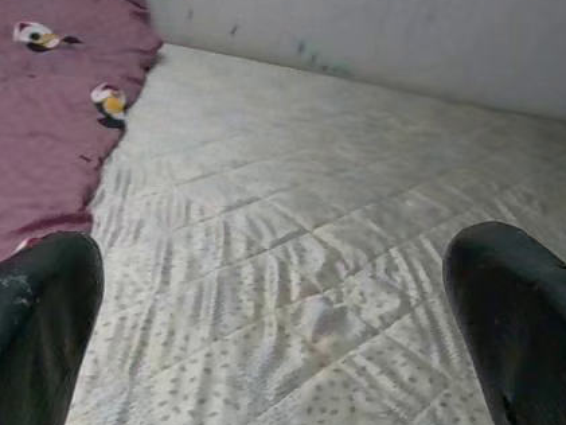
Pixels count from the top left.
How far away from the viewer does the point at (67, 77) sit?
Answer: Close to 101.4 centimetres.
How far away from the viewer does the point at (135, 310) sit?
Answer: Close to 61.0 centimetres.
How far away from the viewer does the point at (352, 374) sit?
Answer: Close to 60.9 centimetres.
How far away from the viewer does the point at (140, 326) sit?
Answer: Close to 59.2 centimetres.
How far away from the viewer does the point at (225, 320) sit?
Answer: Close to 63.0 centimetres.
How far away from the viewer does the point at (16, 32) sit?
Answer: Close to 112.7 centimetres.
